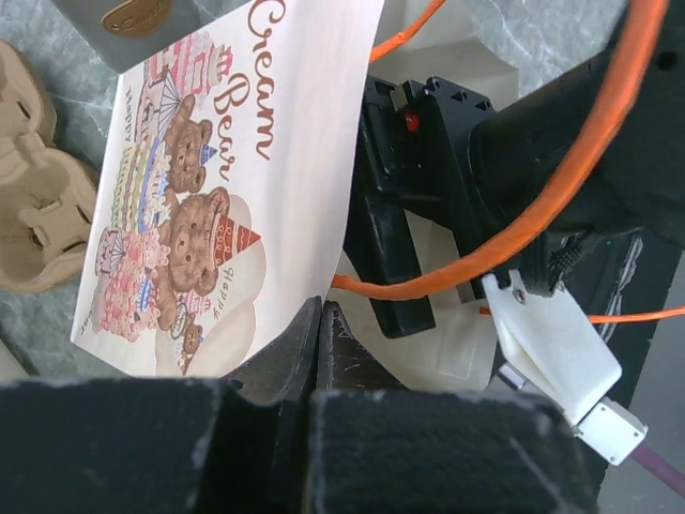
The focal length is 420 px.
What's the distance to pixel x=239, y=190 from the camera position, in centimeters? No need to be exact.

17 cm

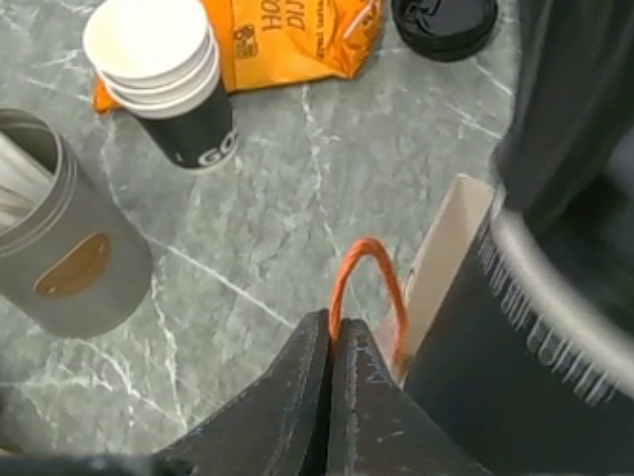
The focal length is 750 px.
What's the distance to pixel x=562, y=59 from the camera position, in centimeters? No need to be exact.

12 cm

